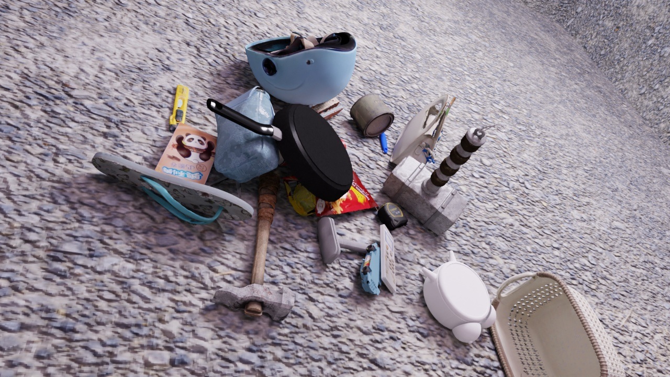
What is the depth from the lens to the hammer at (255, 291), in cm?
83.9
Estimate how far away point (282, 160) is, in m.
1.013
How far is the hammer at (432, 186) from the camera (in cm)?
98.4
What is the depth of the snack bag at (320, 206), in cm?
100.4
